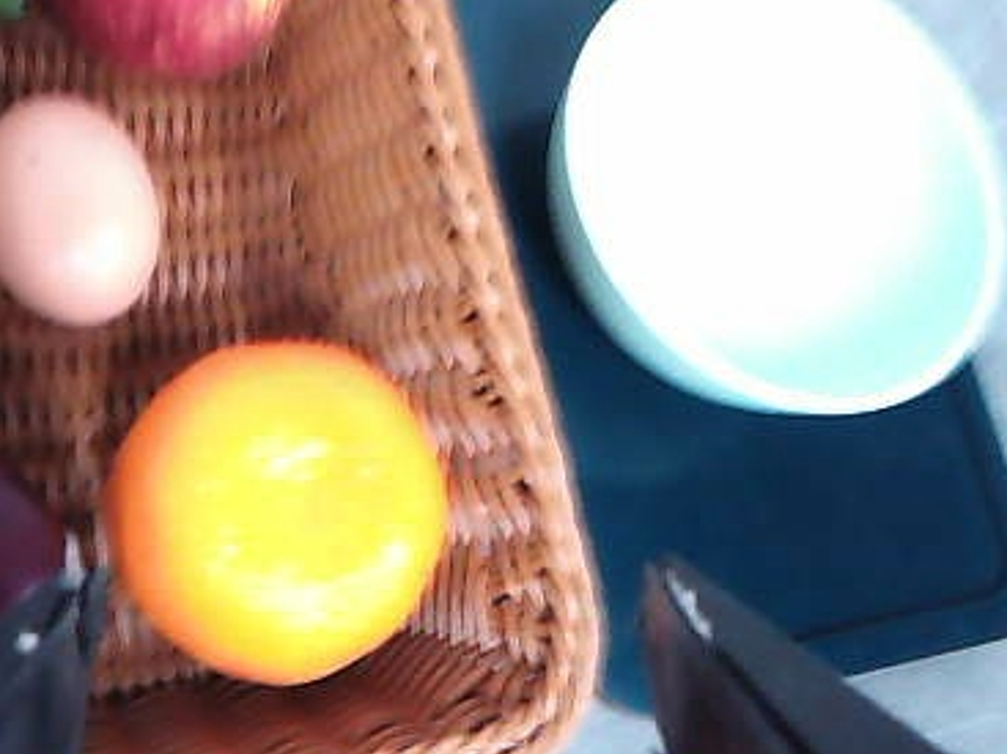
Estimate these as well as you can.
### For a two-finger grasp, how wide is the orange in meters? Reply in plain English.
Best guess: 0.074 m.

